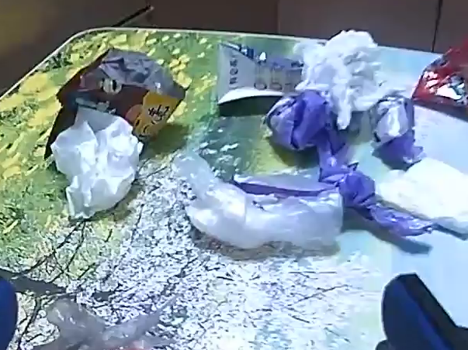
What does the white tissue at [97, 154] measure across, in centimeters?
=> Around 5.9 centimeters, I'd say.
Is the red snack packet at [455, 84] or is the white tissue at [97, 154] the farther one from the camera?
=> My answer is the red snack packet.
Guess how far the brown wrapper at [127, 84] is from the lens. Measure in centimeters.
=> Estimated at 34.0 centimeters.
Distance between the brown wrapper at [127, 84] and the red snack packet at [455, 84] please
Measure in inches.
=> About 11.3 inches, straight-line.
